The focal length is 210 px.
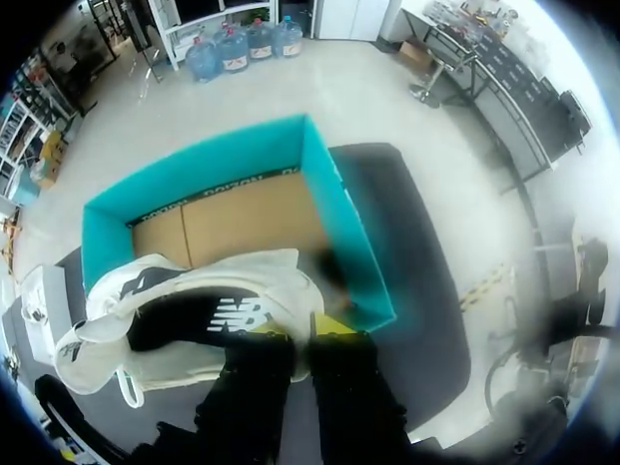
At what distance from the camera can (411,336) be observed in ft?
1.125

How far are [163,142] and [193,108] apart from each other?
1.279 ft

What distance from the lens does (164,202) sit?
0.320 meters

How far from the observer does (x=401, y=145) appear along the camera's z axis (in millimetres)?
1414

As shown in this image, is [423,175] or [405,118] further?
[405,118]

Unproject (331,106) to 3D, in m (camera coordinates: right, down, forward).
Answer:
(0.178, -0.998, 1.450)

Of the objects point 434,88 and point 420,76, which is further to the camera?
point 434,88

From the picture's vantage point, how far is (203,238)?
1.153 feet

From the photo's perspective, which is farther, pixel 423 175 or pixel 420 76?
pixel 420 76

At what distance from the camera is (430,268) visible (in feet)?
1.241

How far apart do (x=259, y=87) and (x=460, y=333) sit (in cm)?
198.9

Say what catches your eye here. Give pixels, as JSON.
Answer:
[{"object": "shoe", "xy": [193, 323]}]

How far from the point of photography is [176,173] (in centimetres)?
26.0

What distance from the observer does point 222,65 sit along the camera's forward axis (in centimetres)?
138.9

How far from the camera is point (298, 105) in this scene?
4.663ft

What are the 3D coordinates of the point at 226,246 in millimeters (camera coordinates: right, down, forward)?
(-148, 25, 352)

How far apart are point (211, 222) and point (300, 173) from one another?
0.191m

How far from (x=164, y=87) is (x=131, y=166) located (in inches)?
40.57
